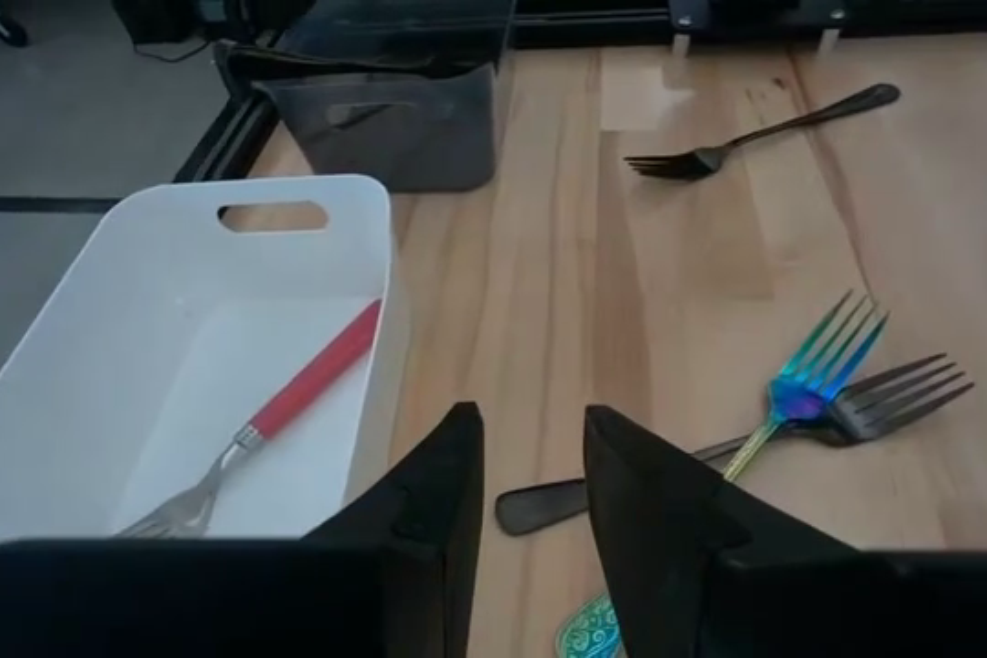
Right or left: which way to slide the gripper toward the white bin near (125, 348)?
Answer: left
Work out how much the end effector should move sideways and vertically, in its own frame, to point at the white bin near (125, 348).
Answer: left 7 in and down 2 in
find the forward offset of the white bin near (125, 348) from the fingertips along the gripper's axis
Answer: approx. 7 in
